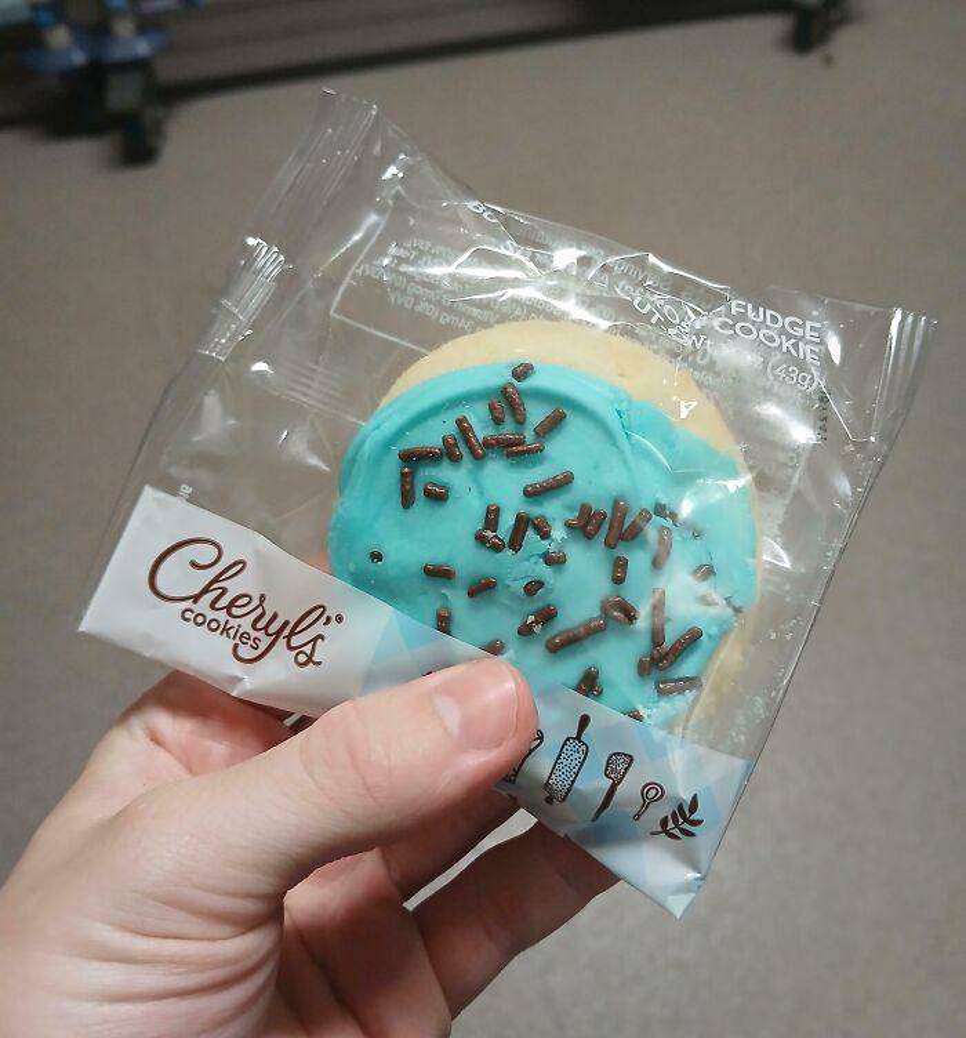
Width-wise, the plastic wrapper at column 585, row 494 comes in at 12.0 centimetres.
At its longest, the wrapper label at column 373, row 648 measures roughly 11.6 centimetres.
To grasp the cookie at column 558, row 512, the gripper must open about 7.2 centimetres.
